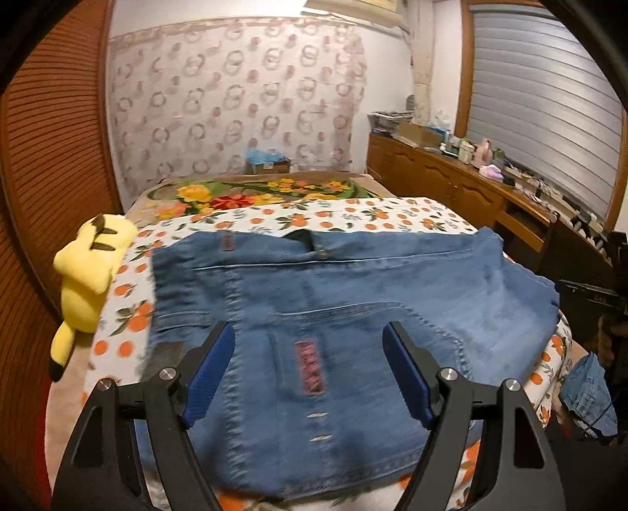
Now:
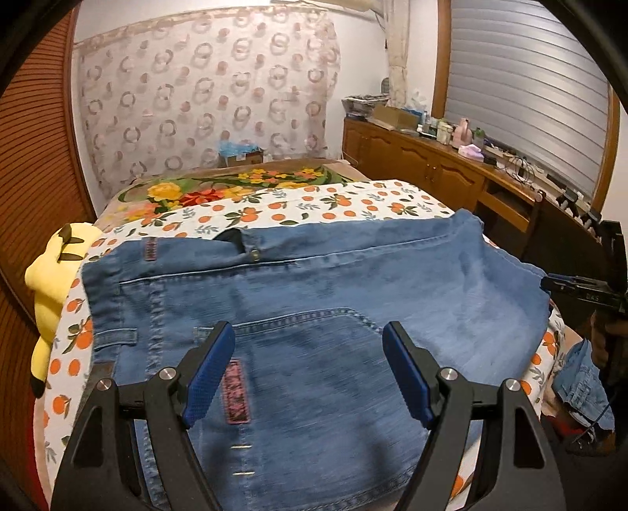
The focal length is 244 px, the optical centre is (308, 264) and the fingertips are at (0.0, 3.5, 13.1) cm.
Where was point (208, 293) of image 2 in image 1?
[281, 283]
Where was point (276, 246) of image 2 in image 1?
[340, 248]
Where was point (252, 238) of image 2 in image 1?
[320, 238]
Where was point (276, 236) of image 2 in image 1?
[339, 240]
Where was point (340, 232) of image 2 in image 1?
[386, 241]
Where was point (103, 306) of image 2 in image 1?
[172, 289]
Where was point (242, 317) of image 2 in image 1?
[312, 305]
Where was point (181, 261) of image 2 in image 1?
[257, 253]
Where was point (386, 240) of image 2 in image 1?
[424, 250]
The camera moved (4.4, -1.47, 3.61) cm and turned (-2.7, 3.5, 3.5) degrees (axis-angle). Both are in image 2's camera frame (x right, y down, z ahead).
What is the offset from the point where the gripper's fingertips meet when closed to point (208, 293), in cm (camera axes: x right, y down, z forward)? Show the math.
Same point in image 1: (281, 283)
Lens distortion: too large to triangulate
Depth ≈ 18.7 cm
Right of the camera ≈ -8.2 cm
Down from the camera ≈ 2.4 cm
Offset = (right, down, depth) − fingertips = (-8.2, 2.4, 18.7) − (0.0, 3.5, 13.1) = (-8.2, -1.1, 5.6) cm
Between the fingers? no
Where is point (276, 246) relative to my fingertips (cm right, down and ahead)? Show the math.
Same point in image 1: (340, 248)
Lens distortion: small
Corrected for the turn = (340, 248) rotated by (2.7, -3.5, -3.5) degrees = (324, 235)
Parallax in x = 324 − 276 = 48 px
Pixels from centre = 324 − 308 = 16 px
Depth = (focal length × move right − pixels from centre × move ahead) / parallax = (244 × 4.4 − 16 × 3.61) / 48 = (1073.6 − 57.76) / 48 = 1015.84 / 48 = 21.2 cm
Right of the camera = (x − centre x) × depth / focal length = (276 − 308) × 21.2 / 244 = -2.8 cm
Down from the camera = (y − centre y) × depth / focal length = (246 − 264) × 21.2 / 244 = -1.6 cm
Offset = (right, down, depth) − fingertips = (-2.8, -1.6, 21.2) − (0.0, 3.5, 13.1) = (-2.8, -5.1, 8.1) cm
Between the fingers? no
